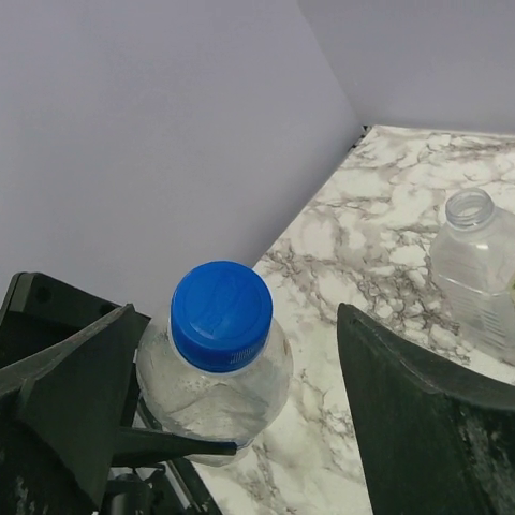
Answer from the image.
(1) I'm wondering whether the blue cap at [220, 321] is less wide than 5.8cm.
Solution: Yes
(2) Compute the depth of the blue cap at [220, 321] in camera coordinates. Tell me briefly.
Solution: 12.1cm.
(3) Measure how far the blue cap at [220, 321] and the bottle at [489, 273] are from each other. Tell me briefly.
Solution: 33.1cm
